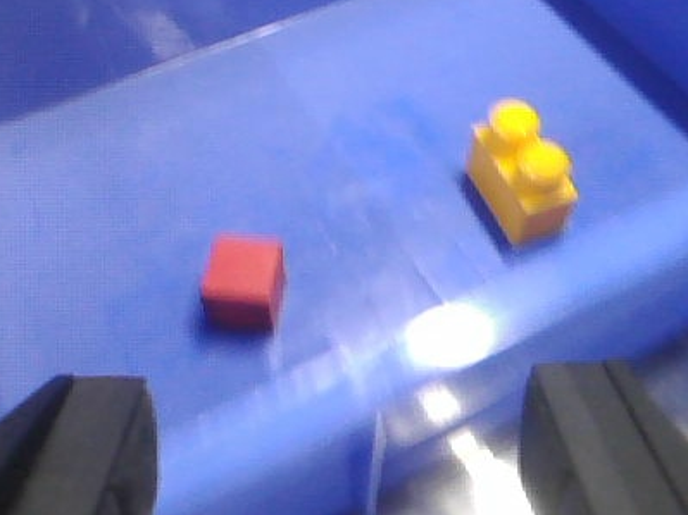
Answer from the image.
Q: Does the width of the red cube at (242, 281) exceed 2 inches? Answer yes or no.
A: No
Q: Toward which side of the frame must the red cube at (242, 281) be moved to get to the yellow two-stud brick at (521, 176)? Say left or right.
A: Right
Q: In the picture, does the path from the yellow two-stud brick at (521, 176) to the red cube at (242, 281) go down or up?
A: Down
